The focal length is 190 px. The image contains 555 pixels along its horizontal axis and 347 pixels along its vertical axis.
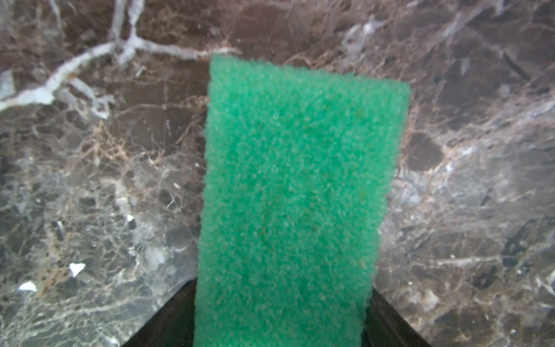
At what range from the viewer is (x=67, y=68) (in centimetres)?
8.6

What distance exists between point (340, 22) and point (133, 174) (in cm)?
11.1

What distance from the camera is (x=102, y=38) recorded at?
0.084 meters

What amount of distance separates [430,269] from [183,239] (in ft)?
0.399

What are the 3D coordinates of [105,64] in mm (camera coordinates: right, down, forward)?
(-74, -47, 85)

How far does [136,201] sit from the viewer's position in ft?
0.306

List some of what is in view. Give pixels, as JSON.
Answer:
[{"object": "green sponge", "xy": [288, 180]}]

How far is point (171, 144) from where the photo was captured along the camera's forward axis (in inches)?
3.52

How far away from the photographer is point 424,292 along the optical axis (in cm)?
9.7

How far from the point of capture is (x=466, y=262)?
0.095 meters

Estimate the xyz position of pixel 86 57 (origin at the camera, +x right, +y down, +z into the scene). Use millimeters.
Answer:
(-82, -50, 85)

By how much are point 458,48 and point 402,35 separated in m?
0.024

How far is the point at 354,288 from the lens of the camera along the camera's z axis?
0.080m

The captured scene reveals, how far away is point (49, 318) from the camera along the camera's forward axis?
0.102 metres

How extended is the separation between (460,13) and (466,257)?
10.2 centimetres
